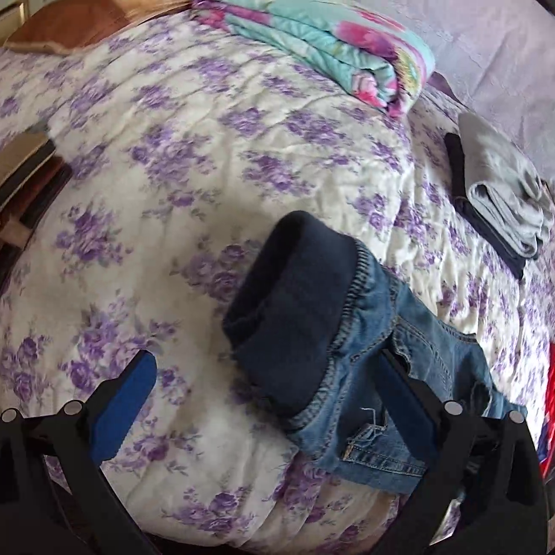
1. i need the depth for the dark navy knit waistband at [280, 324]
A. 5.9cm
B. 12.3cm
B. 12.3cm
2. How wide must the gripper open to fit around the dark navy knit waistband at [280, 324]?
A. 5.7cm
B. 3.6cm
A. 5.7cm
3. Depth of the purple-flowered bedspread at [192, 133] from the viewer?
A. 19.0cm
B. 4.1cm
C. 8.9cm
A. 19.0cm
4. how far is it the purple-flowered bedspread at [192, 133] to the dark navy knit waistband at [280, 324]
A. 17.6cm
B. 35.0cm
A. 17.6cm
